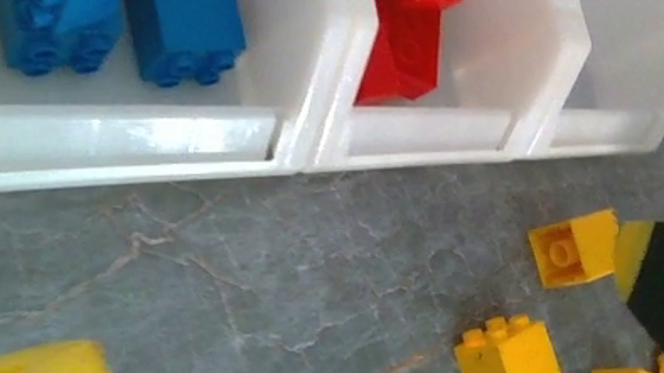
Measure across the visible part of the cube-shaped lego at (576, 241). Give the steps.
True size ~ 3.1 cm
Endpoints: (570, 220), (587, 280)
Size in pixels = sqrt((587 - 570)**2 + (280 - 220)**2) = 62 px
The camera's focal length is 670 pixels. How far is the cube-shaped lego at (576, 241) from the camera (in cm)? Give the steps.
Depth = focal length * true size / size in pixels = 670 * 3.1 / 62 = 33.5 cm
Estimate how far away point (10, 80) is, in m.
0.23
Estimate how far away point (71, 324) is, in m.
0.22
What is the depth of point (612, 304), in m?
0.39
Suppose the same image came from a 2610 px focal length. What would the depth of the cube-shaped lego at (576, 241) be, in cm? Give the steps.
Depth = focal length * true size / size in pixels = 2610 * 3.1 / 62 = 130.5 cm
